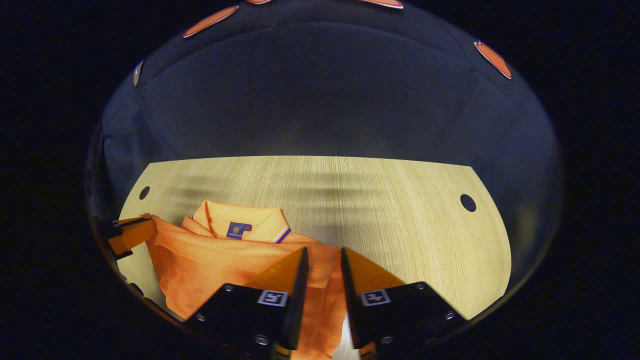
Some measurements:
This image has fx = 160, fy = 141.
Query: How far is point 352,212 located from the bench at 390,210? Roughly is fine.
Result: about 3 in
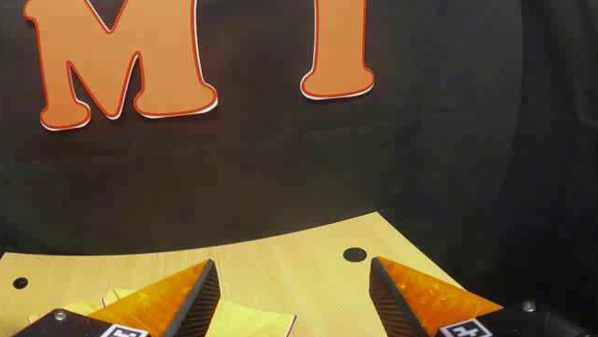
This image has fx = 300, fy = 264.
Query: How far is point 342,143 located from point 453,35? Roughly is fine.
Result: about 16 in
